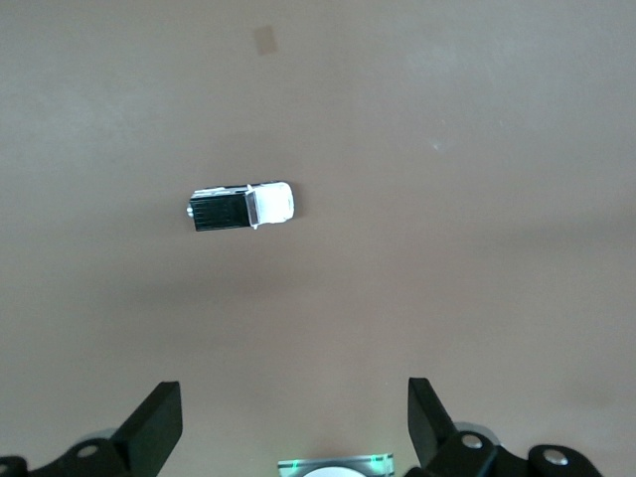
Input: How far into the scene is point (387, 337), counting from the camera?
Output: It's roughly 22.5 in from the lens.
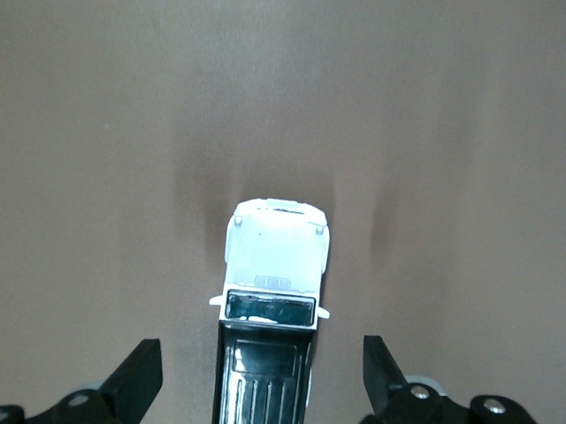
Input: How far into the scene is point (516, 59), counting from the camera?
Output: It's roughly 6.9 in from the lens.
